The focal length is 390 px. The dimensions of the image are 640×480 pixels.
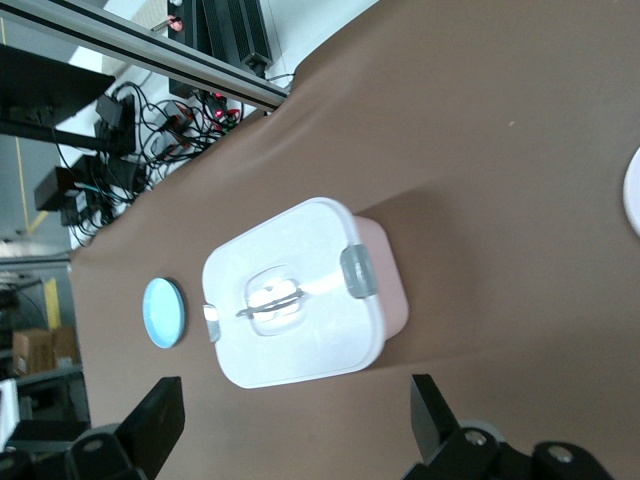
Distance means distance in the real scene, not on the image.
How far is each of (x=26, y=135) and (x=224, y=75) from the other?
748 millimetres

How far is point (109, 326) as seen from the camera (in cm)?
124.6

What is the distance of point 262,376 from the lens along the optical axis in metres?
0.590

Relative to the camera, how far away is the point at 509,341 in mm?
516

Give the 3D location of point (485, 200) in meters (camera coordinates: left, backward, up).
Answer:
(-0.226, -0.534, 0.057)

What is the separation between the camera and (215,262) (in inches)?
25.83

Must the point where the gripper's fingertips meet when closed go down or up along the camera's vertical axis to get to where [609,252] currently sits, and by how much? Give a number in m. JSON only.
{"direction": "up", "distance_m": 0.047}

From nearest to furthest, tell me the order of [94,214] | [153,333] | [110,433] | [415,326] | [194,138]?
[110,433] < [415,326] < [194,138] < [153,333] < [94,214]

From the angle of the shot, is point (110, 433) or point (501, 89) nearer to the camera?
point (110, 433)

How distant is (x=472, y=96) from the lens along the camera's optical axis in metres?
0.543

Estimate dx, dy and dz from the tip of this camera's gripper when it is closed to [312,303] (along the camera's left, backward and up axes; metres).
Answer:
(0.003, -0.365, -0.025)

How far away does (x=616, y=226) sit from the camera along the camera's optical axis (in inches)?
17.54

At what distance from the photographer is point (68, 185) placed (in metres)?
1.252

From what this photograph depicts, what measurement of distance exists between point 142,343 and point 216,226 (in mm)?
483

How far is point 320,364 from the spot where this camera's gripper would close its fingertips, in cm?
37.1

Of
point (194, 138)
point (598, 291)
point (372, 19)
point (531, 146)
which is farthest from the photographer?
point (194, 138)

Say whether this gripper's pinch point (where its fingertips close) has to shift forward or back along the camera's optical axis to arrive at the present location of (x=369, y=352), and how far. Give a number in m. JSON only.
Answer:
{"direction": "forward", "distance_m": 0.309}

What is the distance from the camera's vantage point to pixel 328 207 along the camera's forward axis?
20.07 inches

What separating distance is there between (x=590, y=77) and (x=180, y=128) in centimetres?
83.4

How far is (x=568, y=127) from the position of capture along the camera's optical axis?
0.474 metres

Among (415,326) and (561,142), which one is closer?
(561,142)

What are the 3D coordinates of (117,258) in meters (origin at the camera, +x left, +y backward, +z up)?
(0.641, -1.204, -0.053)

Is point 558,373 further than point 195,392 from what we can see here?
No

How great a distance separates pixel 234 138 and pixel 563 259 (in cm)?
66.5

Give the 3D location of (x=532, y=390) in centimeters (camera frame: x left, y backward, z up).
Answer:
(-27.4, -50.0, -19.4)

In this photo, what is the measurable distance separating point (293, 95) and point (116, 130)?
2.275 feet

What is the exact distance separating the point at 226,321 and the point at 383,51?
1.680 ft
